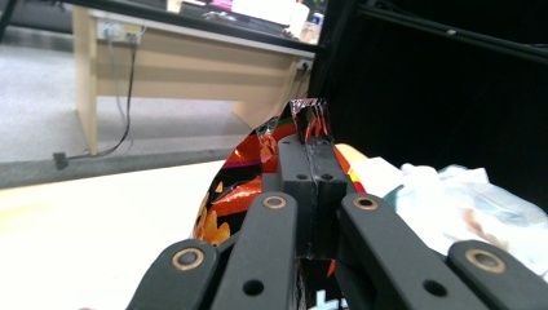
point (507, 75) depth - 103.2 centimetres
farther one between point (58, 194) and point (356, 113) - point (356, 113)
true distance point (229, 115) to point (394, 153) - 146.0 centimetres
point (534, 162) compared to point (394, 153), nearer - point (534, 162)
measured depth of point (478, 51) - 108.8 centimetres
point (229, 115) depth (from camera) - 242.1 centimetres
